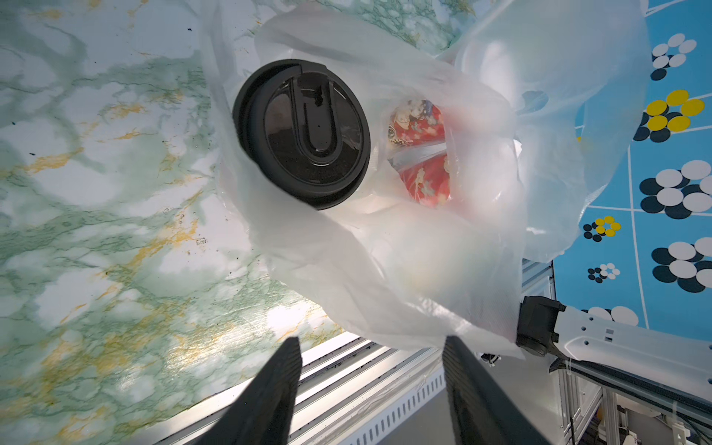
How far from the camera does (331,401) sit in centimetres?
34.7

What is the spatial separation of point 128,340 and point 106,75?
0.764ft

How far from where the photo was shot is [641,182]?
0.55 meters

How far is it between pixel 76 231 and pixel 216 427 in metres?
0.28

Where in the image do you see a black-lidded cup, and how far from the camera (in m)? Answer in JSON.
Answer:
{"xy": [303, 133], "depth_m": 0.153}

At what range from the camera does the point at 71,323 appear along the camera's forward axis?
21.6cm

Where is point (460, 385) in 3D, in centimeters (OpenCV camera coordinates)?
(3.0, 5.3, 8.0)

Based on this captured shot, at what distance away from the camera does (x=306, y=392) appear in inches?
12.92

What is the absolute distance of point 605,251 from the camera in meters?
0.62

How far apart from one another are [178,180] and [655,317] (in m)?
0.93

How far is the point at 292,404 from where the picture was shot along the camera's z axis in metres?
0.09

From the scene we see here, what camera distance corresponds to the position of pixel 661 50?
1.641 feet

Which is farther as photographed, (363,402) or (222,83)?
(363,402)

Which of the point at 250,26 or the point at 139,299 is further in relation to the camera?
the point at 250,26

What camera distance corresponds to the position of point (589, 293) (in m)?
0.65

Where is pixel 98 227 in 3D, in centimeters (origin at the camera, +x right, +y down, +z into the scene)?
(-24.5, 1.6, 22.6)

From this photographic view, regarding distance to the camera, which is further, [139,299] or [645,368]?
[645,368]

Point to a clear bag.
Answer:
(404, 269)

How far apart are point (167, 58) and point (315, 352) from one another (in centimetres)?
36.1
